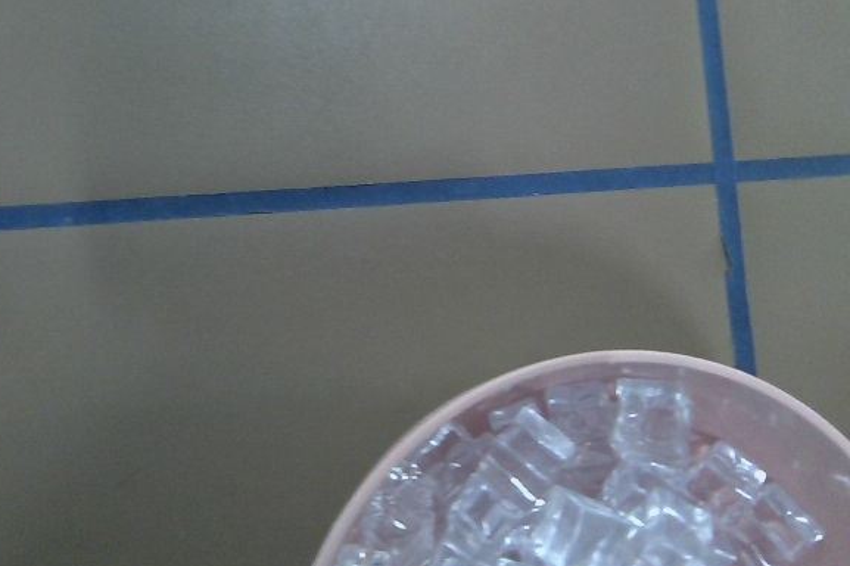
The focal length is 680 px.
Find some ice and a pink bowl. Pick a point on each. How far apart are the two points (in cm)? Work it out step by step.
Ice: at (654, 410), depth ≈ 23.9 cm
Pink bowl: at (802, 451), depth ≈ 22.3 cm
Difference in the image plane ≈ 4.3 cm
Depth difference = 23.9 - 22.3 = 1.6 cm
Distance = sqrt(difference in the image plane^2 + depth difference^2) = sqrt(4.3^2 + 1.6^2) = 4.6 cm
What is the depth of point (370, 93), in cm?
30.1
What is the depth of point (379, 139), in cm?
30.0
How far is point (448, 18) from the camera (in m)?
0.308
